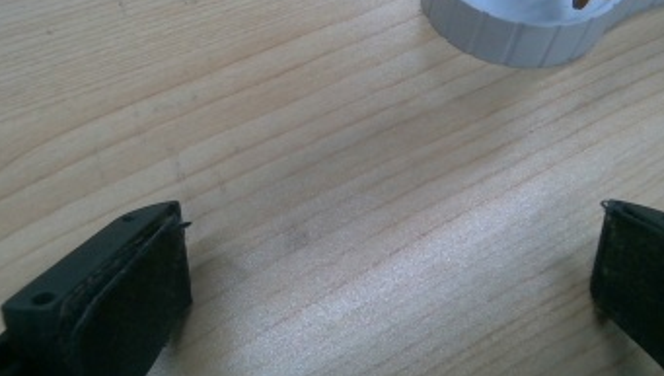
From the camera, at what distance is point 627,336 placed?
89mm

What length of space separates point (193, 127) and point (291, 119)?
0.027 meters

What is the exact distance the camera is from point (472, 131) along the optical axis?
0.375 ft

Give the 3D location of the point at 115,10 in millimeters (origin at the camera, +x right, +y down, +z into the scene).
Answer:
(-72, -59, 142)

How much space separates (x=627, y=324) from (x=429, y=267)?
1.55 inches

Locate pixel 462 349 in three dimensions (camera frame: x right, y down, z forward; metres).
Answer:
(0.028, 0.035, 0.089)

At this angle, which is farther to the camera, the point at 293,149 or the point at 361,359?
the point at 293,149

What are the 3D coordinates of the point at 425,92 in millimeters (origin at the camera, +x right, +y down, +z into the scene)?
(27, -27, 121)

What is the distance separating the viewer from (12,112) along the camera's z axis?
12.4 cm

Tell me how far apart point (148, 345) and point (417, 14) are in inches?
4.71

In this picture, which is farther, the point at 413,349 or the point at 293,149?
the point at 293,149

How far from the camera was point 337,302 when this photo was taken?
95 millimetres

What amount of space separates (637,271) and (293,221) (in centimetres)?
7.1

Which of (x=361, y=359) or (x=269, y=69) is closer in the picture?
(x=361, y=359)

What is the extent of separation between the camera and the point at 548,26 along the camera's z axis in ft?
0.370

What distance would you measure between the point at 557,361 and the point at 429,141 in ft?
0.197

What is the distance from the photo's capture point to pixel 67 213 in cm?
10.8

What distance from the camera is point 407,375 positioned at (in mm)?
87

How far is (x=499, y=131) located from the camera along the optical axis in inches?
4.49

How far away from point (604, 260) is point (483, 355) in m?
0.031

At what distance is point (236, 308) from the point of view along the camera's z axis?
0.312ft
